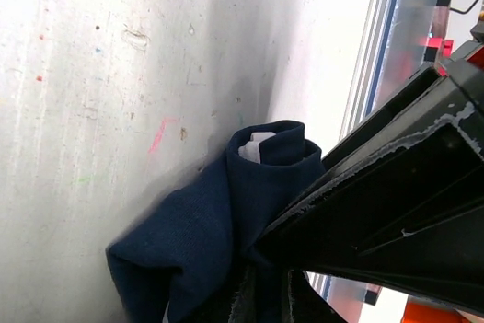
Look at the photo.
<question>Is the dark fabric at pixel [175, 257] less than 3.8 centimetres from where the fingers end? (Y/N)</question>
<answer>N</answer>
